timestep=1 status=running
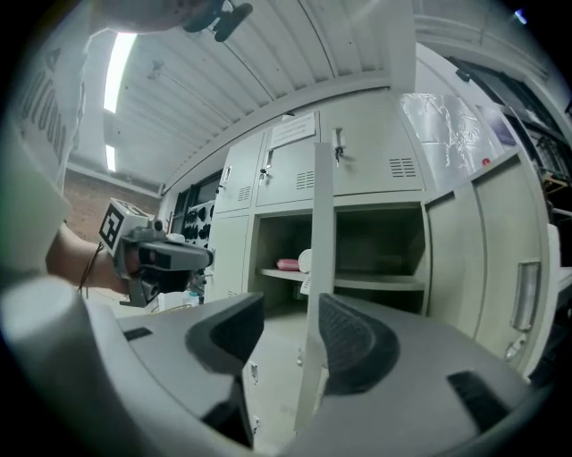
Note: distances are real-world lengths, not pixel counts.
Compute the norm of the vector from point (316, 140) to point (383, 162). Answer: About 24.8 cm.
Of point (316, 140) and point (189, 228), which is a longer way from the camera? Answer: Point (189, 228).
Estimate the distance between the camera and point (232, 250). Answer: About 53.3 cm.
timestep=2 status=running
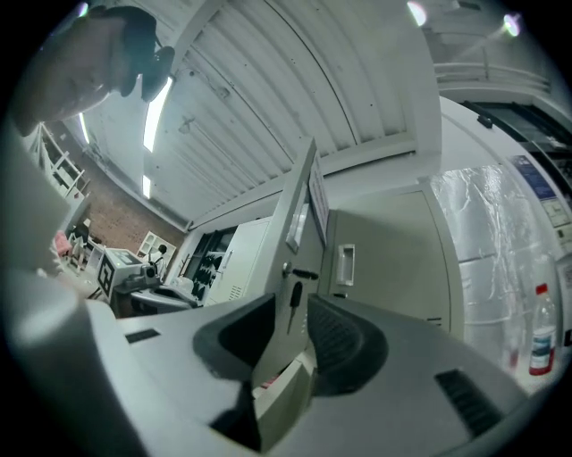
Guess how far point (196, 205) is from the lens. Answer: About 302.9 cm.
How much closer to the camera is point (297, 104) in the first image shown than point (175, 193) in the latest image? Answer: 159.8 cm.
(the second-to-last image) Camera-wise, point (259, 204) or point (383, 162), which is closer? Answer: Point (383, 162).
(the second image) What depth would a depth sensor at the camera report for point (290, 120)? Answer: About 109.6 cm.
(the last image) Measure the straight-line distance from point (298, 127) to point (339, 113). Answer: About 39.8 cm.
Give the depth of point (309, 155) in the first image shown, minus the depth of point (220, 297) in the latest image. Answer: -8.1 cm.
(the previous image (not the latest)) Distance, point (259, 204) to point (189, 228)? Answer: About 284.4 cm.
